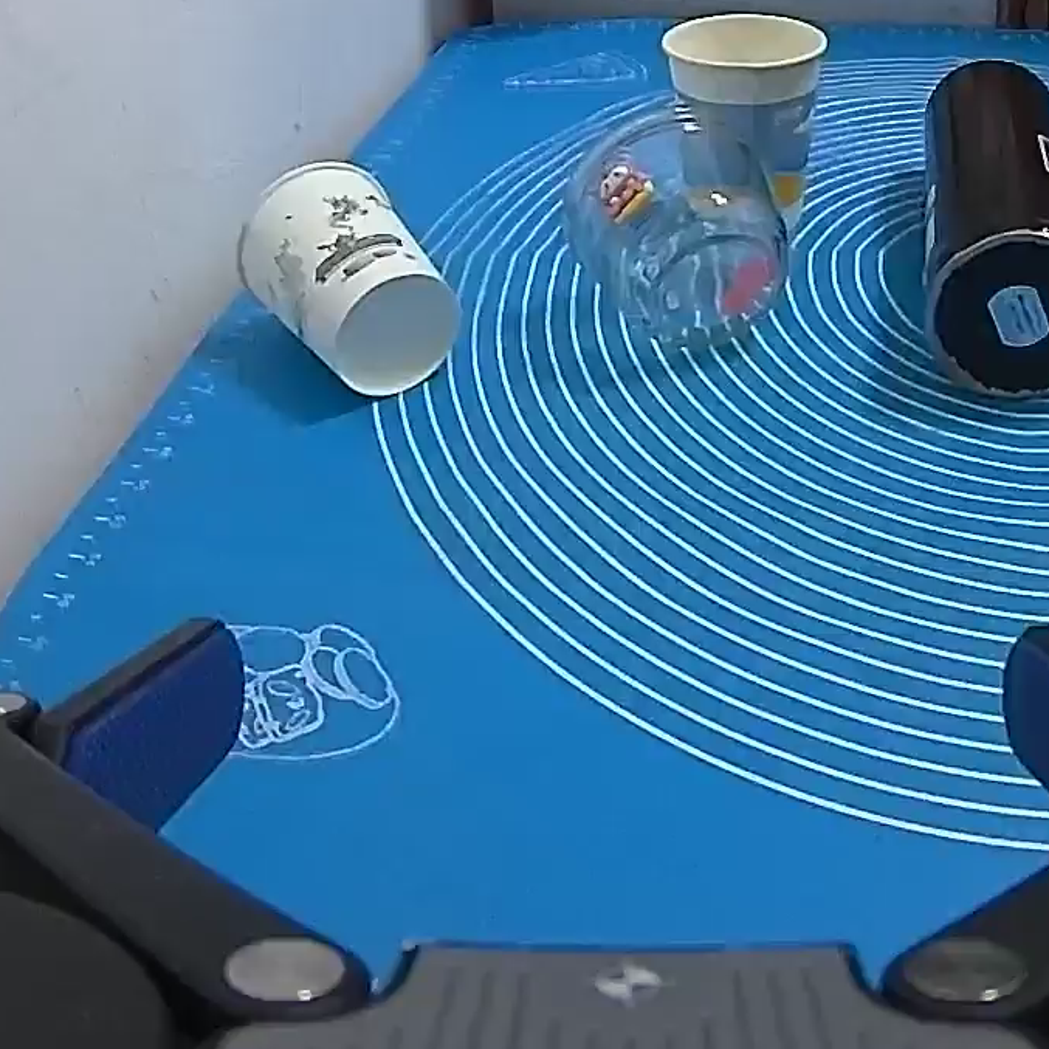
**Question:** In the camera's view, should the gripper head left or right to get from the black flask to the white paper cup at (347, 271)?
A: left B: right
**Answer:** A

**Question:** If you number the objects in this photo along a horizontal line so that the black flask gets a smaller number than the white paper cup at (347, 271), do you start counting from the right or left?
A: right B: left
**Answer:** A

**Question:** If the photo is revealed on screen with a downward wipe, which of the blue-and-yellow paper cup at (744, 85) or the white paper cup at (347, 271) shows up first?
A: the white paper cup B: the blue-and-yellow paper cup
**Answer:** B

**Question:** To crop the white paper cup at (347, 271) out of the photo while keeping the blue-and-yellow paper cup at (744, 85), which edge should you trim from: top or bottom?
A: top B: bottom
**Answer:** B

